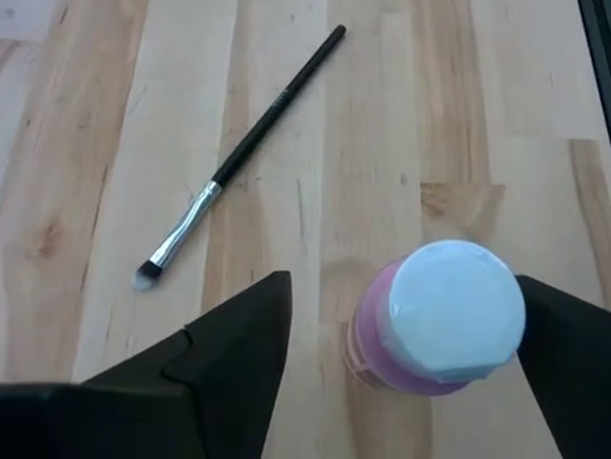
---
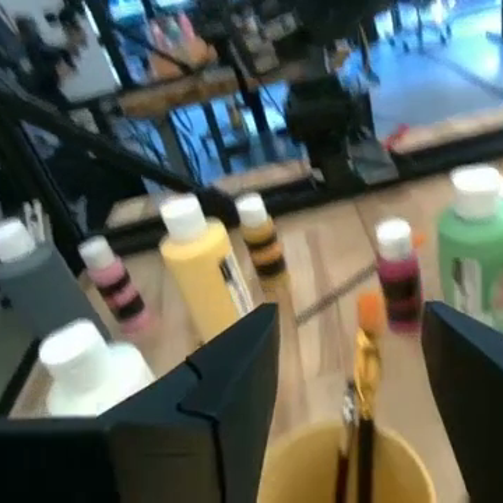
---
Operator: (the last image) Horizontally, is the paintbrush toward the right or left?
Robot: right
